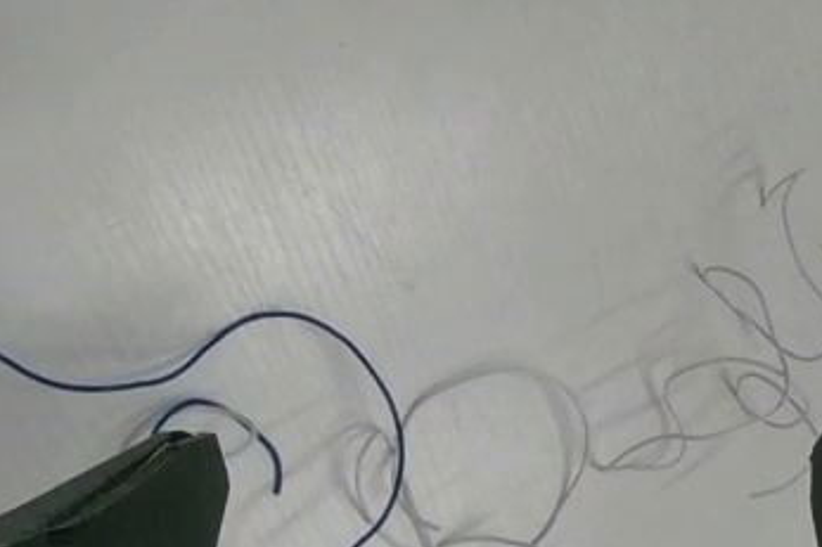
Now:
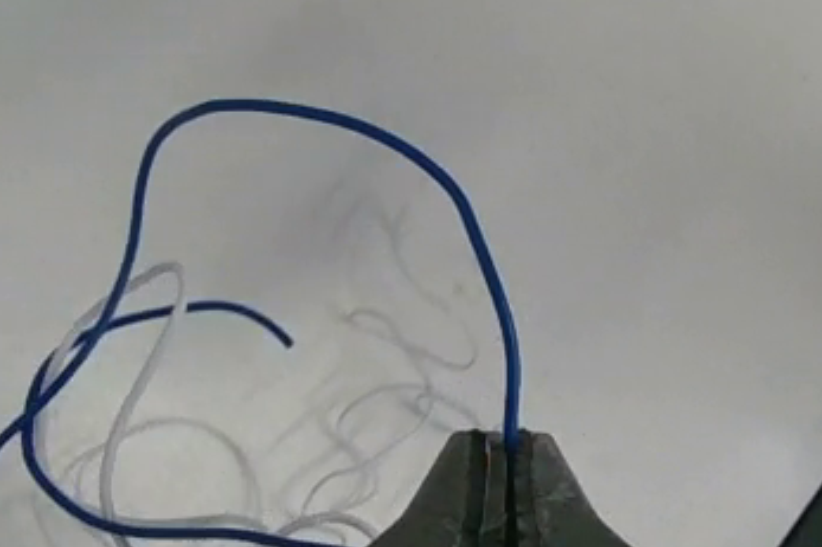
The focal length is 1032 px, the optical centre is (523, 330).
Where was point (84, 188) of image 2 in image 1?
[503, 55]
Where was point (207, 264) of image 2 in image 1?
[591, 172]
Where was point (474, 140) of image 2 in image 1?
out of view
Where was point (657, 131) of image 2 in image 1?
out of view
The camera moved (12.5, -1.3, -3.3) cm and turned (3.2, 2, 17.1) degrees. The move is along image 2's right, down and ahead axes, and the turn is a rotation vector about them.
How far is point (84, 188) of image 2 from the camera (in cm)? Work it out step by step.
Match in image 1: (503, 55)
Lens distortion: small
With the camera's turn undone = (503, 55) rotated by (-3.2, -2, -17.1) degrees = (397, 137)
Disparity in x = 397 − 84 = 313 px
Pixels from centre = 397 − 523 = -126 px
Depth = (focal length × move right − pixels from centre × move ahead) / disparity = (1032 × 12.5 − (-126) × (-3.3)) / 313 = (12900 − 415.8) / 313 = 12484.2 / 313 = 39.9 cm
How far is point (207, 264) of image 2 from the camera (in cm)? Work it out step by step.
Match in image 1: (591, 172)
Lens distortion: small
With the camera's turn undone = (591, 172) rotated by (-3.2, -2, -17.1) degrees = (515, 222)
Disparity in x = 515 − 207 = 308 px
Pixels from centre = 515 − 523 = -8 px
Depth = (focal length × move right − pixels from centre × move ahead) / disparity = (1032 × 12.5 − (-8) × (-3.3)) / 308 = (12900 − 26.4) / 308 = 12873.6 / 308 = 41.8 cm
